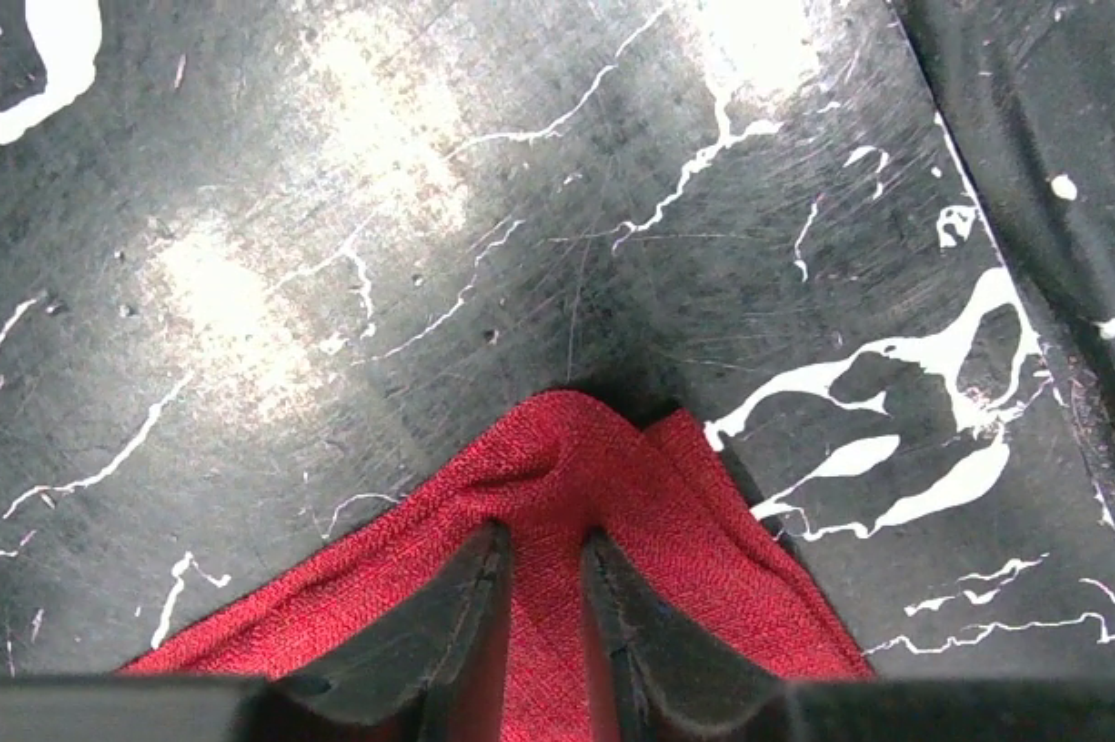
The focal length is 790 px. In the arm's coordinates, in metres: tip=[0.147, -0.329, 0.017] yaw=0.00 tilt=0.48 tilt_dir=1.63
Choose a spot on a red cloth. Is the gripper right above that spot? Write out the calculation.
Red cloth: pixel (561, 473)
Where the gripper would land: (542, 535)
Gap right in the image ≈ 0.004 m
Gap up in the image ≈ 0.013 m
Image right, in the arm's axes = (cos(yaw), sin(yaw)) = (cos(0.00), sin(0.00)) = (1.000, 0.000)
Image up, in the arm's axes = (-sin(yaw), cos(yaw)) = (0.000, 1.000)
Move = gap right × image right + gap up × image up = 0.004 × (1.000, 0.000) + 0.013 × (0.000, 1.000) = (0.004, 0.013) m
Target = tip + move = (0.147, -0.329) + (0.004, 0.013) = (0.151, -0.316) m
Distance to move = √(0.004² + 0.013²) = 0.014 m
Lined up (within 0.02 m)? 0.014 < 0.02, so yes
